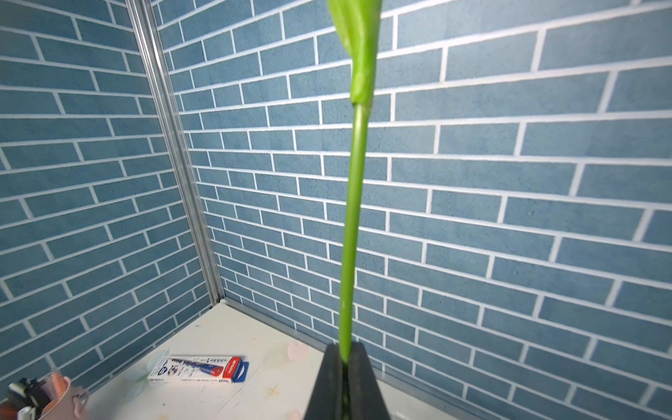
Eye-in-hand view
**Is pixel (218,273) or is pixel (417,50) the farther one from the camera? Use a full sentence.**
Comparing pixel (417,50) and pixel (218,273), the more distant object is pixel (218,273).

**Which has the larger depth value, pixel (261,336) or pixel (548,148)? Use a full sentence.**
In terms of distance to the camera, between pixel (261,336) and pixel (548,148) the larger belongs to pixel (261,336).

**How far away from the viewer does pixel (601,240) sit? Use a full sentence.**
In camera coordinates, pixel (601,240) has a depth of 26.9 cm.

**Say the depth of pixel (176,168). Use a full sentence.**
In camera coordinates, pixel (176,168) has a depth of 61.6 cm.

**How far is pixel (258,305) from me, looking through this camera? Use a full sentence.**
The distance from the camera to pixel (258,305) is 69.6 cm.

